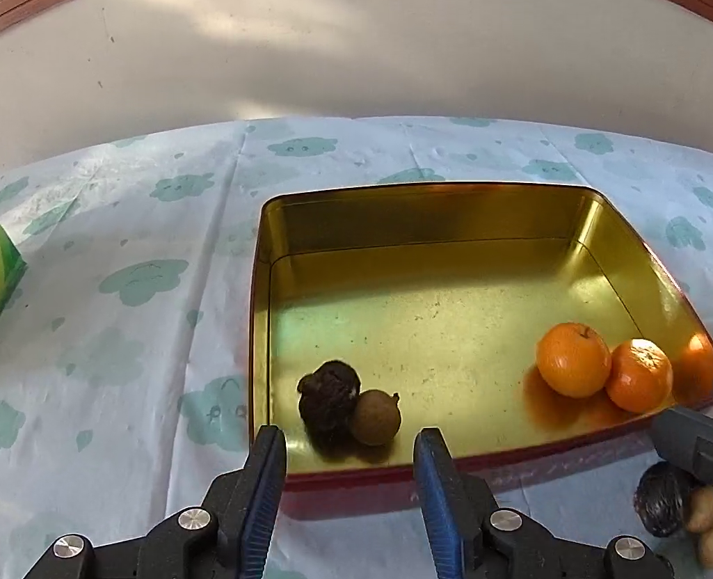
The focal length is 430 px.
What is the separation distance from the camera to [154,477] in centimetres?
17.9

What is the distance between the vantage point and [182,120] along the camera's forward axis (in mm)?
568

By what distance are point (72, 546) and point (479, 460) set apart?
0.416 ft

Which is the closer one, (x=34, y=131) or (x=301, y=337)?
(x=301, y=337)

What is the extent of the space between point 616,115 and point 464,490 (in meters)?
0.697

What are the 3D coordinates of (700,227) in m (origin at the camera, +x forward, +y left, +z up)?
(0.334, -0.355, 0.073)

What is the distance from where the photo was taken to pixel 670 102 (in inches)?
20.67

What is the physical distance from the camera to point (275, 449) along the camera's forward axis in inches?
4.03

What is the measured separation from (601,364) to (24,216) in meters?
0.531

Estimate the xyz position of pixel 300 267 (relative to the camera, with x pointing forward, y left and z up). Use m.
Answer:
(0.281, 0.037, 0.015)

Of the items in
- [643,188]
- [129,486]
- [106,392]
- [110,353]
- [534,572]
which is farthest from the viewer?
[643,188]

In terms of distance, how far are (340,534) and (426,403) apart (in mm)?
79

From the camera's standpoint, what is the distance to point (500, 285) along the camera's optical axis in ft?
0.885

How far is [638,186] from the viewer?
37.8 centimetres

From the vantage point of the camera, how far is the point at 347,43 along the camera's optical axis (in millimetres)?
508

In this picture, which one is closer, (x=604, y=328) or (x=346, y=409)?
(x=346, y=409)

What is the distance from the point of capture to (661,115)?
54.4cm

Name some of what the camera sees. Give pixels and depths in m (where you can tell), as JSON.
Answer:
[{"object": "gold tray", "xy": [275, 287]}, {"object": "brown round fruit", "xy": [375, 417], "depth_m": 0.183}, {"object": "tablecloth", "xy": [102, 342], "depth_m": 0.239}, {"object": "dark wrinkled fruit", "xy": [327, 394], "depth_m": 0.179}]
